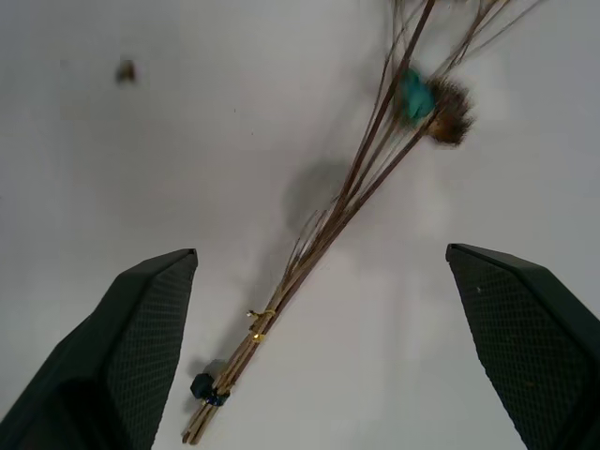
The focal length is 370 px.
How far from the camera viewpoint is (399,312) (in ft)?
0.580

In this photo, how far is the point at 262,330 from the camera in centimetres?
16.6

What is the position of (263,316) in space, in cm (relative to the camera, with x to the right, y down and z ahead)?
(-1.4, 4.1, 16.6)

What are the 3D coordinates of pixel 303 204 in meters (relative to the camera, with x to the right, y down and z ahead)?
(0.004, -0.009, 0.178)

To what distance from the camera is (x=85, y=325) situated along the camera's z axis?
64mm

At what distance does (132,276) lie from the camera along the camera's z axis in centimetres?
7.6

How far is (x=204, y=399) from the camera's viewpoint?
0.564 feet

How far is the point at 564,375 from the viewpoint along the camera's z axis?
6.2 cm

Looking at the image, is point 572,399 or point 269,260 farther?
point 269,260

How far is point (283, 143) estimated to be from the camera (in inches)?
7.04

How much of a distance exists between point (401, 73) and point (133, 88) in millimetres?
125

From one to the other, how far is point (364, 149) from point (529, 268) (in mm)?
108

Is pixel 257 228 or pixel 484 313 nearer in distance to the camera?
pixel 484 313

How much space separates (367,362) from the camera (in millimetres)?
178

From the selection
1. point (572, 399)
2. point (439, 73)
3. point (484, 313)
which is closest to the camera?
point (572, 399)

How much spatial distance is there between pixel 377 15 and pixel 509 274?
148 millimetres

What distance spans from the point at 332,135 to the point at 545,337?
0.130 metres

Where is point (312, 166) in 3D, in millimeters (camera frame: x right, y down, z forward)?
(9, -28, 178)

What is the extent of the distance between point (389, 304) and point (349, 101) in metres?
0.099

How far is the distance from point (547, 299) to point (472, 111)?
0.417 ft

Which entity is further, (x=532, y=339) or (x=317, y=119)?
(x=317, y=119)

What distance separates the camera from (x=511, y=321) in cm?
7.6

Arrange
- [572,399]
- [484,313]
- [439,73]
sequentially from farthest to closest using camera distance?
1. [439,73]
2. [484,313]
3. [572,399]
